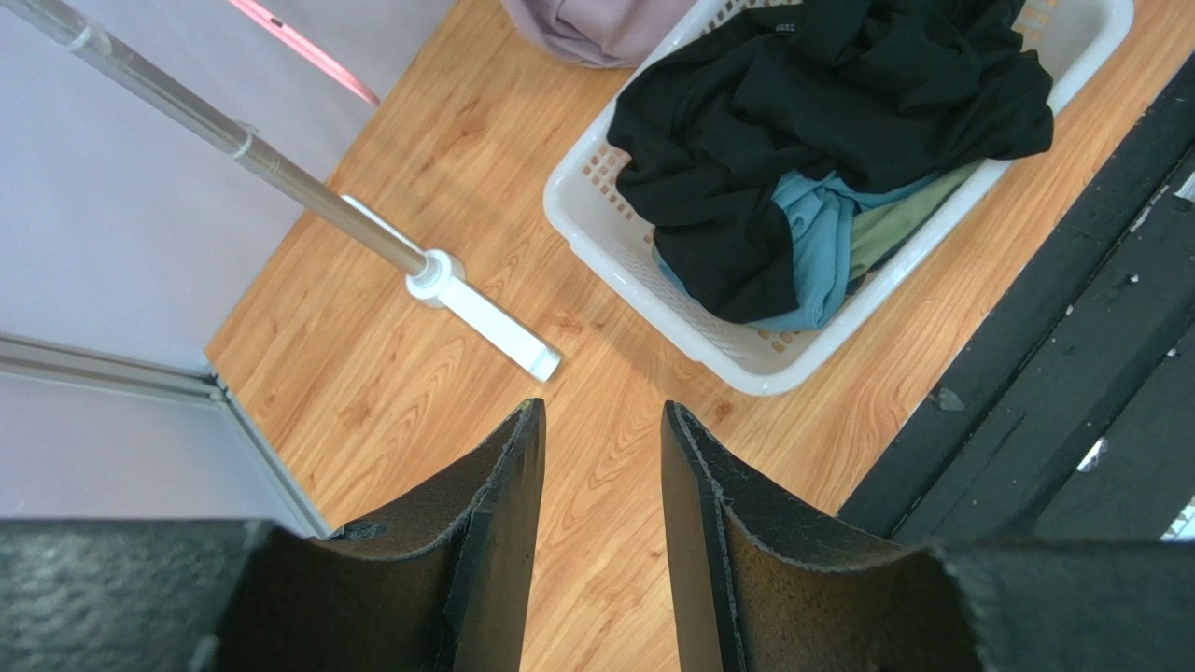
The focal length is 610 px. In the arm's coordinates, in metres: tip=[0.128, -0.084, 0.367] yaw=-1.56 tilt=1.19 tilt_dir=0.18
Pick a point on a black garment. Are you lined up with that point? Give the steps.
Black garment: at (878, 90)
Spot straight below the gripper: (789, 488)
Offset right in the image ≈ 0.088 m
Offset up in the image ≈ 0.229 m
Image right, in the arm's axes = (cos(yaw), sin(yaw)) = (cos(-1.56), sin(-1.56)) = (0.011, -1.000)
Image up, in the arm's axes = (-sin(yaw), cos(yaw)) = (1.000, 0.011)
Move = offset right · image right + offset up · image up = 0.088 · (0.011, -1.000) + 0.229 · (1.000, 0.011) = (0.230, -0.085) m
Target = tip + move = (0.128, -0.084) + (0.230, -0.085) = (0.358, -0.169) m
Distance to move = √(0.230² + (-0.085)²) = 0.245 m
Lined up (within 0.02 m)? 0.245 ≥ 0.02, so no
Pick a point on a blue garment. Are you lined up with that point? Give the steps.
Blue garment: at (819, 203)
Spot straight below the gripper: (789, 488)
Offset right in the image ≈ 0.046 m
Offset up in the image ≈ 0.185 m
Image right, in the arm's axes = (cos(yaw), sin(yaw)) = (cos(-1.56), sin(-1.56)) = (0.011, -1.000)
Image up, in the arm's axes = (-sin(yaw), cos(yaw)) = (1.000, 0.011)
Move = offset right · image right + offset up · image up = 0.046 · (0.011, -1.000) + 0.185 · (1.000, 0.011) = (0.186, -0.044) m
Target = tip + move = (0.128, -0.084) + (0.186, -0.044) = (0.314, -0.128) m
Distance to move = √(0.186² + (-0.044)²) = 0.191 m
Lined up (within 0.02 m)? 0.191 ≥ 0.02, so no
